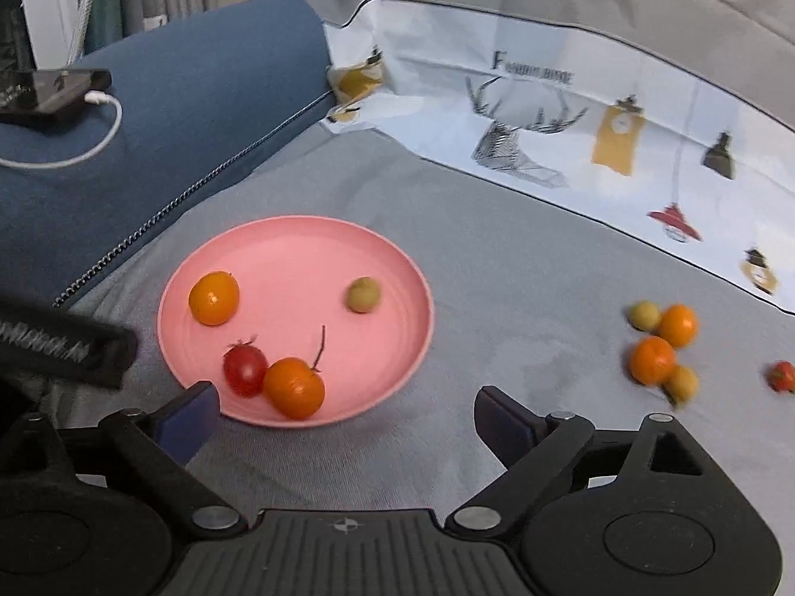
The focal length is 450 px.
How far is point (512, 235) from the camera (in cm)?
40.7
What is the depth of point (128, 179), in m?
0.314
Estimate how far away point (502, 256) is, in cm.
38.7
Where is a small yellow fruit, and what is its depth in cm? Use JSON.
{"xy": [643, 314], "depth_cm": 31.9}
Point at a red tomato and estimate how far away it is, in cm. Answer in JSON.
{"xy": [244, 363], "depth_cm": 27.0}
